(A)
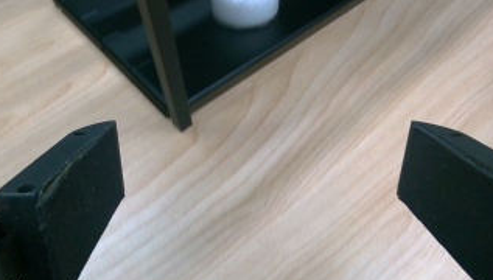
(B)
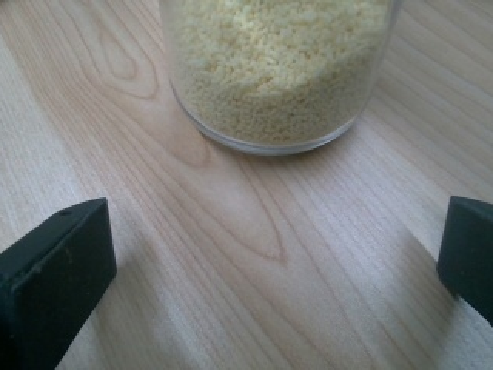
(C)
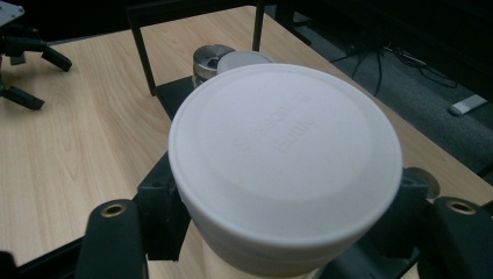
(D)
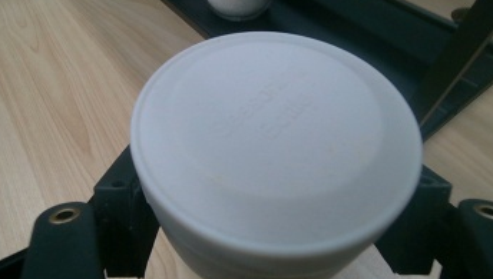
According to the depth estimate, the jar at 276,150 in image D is 0.07 meters from the camera.
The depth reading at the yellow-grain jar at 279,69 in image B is 0.10 meters.
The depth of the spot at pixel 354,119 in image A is 0.24 meters.
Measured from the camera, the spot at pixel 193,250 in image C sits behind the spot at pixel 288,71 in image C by 0.18 meters.
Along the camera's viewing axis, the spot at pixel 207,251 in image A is 0.19 meters out.
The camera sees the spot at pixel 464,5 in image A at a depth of 0.33 meters.
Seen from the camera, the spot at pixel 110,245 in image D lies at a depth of 0.07 meters.
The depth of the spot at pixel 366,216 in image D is 0.06 meters.
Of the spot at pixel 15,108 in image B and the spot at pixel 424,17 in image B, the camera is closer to the spot at pixel 15,108 in image B.
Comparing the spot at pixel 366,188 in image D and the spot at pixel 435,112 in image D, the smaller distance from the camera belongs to the spot at pixel 366,188 in image D.
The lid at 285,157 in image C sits 0.07 meters from the camera.
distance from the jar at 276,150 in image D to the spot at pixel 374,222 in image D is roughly 0.02 meters
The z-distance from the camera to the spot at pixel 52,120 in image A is 0.25 meters.
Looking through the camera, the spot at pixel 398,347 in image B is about 0.10 meters away.
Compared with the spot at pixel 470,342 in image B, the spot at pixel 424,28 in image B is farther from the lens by 0.07 meters.
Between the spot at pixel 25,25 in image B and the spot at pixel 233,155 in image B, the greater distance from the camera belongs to the spot at pixel 25,25 in image B.
